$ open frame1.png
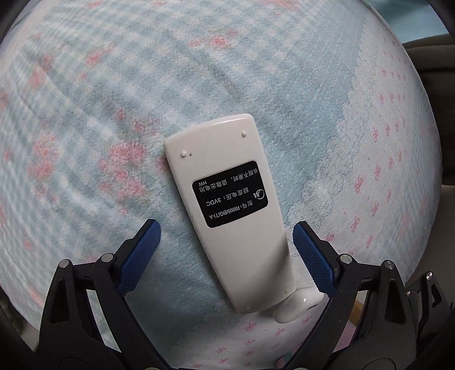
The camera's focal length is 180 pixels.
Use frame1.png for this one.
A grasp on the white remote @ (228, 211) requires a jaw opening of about 48 millimetres.
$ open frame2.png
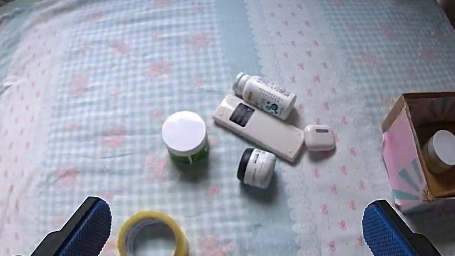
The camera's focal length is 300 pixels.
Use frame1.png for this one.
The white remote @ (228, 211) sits 89 millimetres from the camera.
